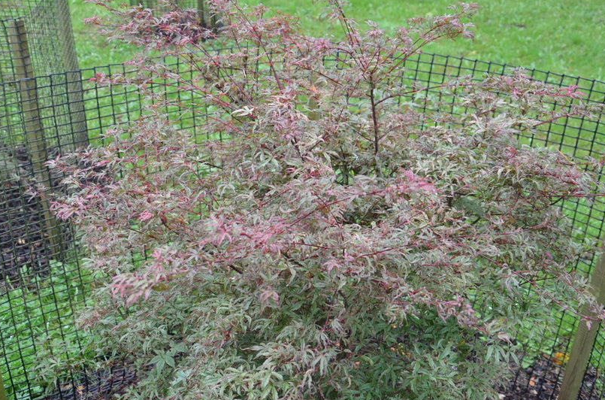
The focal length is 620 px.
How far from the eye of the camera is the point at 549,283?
2773mm

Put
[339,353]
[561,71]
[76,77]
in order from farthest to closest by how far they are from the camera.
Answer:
[561,71] > [76,77] > [339,353]

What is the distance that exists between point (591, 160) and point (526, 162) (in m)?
0.46

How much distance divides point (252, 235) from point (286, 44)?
3.86ft

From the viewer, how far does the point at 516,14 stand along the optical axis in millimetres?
9275

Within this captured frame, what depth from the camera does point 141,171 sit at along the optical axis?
2.55 meters

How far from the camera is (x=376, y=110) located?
277 cm

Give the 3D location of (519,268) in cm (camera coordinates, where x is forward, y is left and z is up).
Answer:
(236, -84, -27)

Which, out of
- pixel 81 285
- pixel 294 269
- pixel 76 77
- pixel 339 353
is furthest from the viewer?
pixel 76 77

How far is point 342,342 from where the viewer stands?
2.32 metres

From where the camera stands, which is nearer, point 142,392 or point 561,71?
point 142,392

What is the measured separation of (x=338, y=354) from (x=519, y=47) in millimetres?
6744

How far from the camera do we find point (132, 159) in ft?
8.09

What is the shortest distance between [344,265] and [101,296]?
123 cm

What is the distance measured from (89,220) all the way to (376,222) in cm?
112

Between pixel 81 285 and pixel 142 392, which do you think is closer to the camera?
pixel 142 392

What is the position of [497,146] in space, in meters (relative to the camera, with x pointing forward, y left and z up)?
(2.45, -0.77, 0.21)

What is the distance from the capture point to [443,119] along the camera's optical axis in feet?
9.35

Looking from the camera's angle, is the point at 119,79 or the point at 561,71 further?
the point at 561,71

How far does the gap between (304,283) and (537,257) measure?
0.99 meters

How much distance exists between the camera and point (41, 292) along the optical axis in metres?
3.94

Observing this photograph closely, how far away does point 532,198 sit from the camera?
240cm

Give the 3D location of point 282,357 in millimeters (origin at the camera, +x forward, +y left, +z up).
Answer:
(1927, 64, -494)
